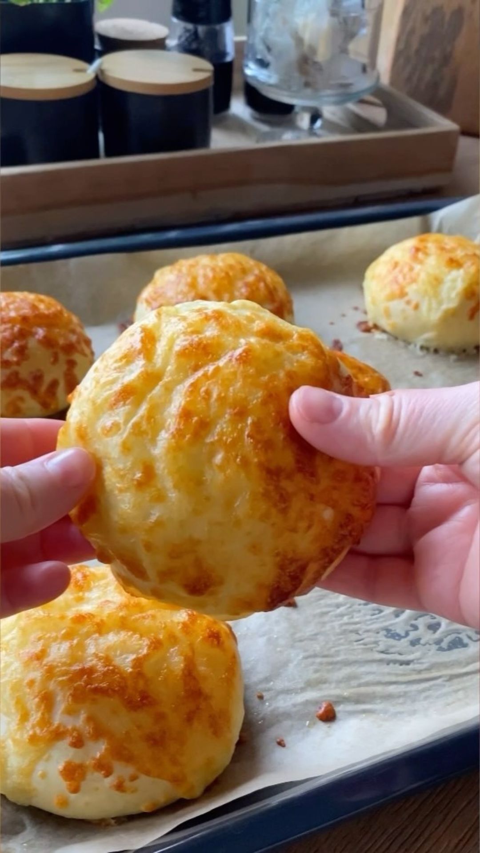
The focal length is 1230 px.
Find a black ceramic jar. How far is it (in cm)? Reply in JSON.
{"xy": [154, 102], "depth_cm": 107.9}
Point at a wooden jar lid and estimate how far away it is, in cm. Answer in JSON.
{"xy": [155, 73], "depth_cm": 109.1}
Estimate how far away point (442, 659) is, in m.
0.81
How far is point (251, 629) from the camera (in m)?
0.82
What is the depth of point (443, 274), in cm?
104.3
